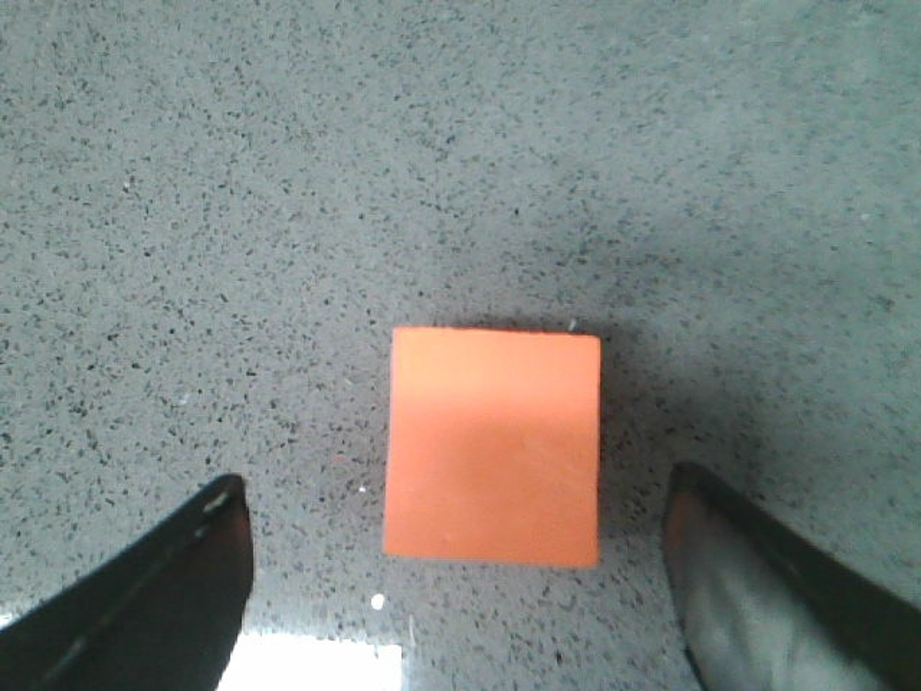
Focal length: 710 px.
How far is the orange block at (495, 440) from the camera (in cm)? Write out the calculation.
Actual size ≈ 6.2 cm
Edge pixels: (490, 561), (501, 331)
Size in pixels = sqrt((501 - 490)^2 + (561 - 331)^2) = 230 px
Depth = focal length * actual size / size in pixels = 710 * 6.2 / 230 = 19.1 cm
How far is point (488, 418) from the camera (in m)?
0.196
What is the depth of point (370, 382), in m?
0.259
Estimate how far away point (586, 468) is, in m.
0.194
